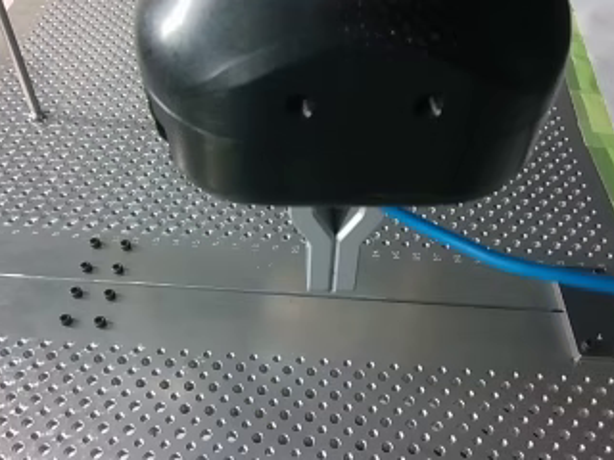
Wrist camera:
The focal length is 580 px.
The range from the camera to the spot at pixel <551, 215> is 25 inches.
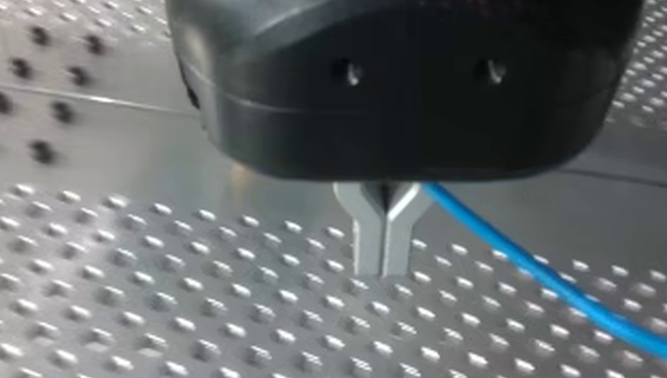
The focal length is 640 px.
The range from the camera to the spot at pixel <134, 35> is 15 inches.
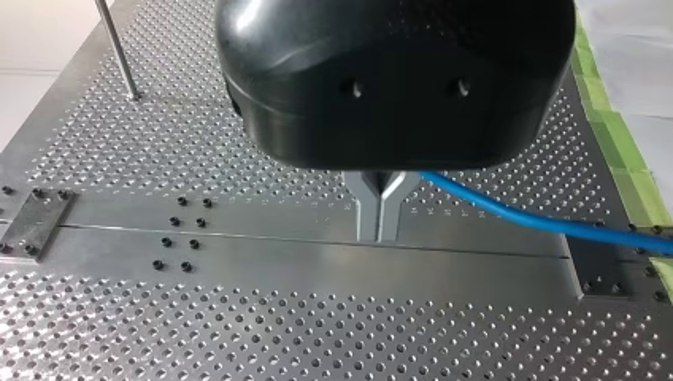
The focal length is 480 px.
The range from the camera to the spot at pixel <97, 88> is 28 inches.
